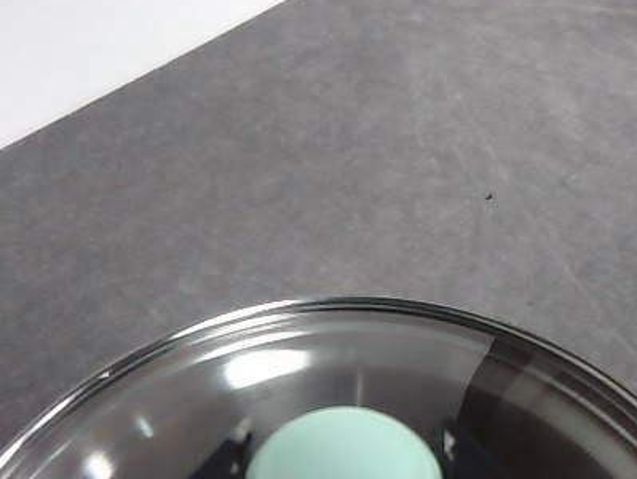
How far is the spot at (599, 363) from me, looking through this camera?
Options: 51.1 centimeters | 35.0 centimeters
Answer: 35.0 centimeters
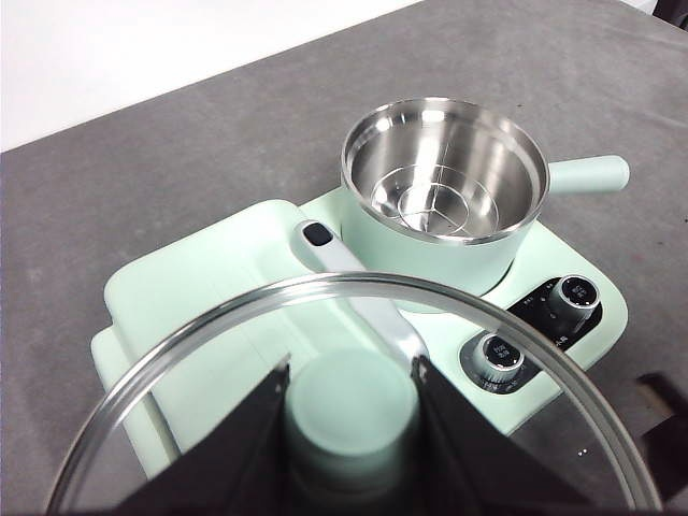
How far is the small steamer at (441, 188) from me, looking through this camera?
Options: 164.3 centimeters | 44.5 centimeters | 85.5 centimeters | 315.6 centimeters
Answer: 44.5 centimeters
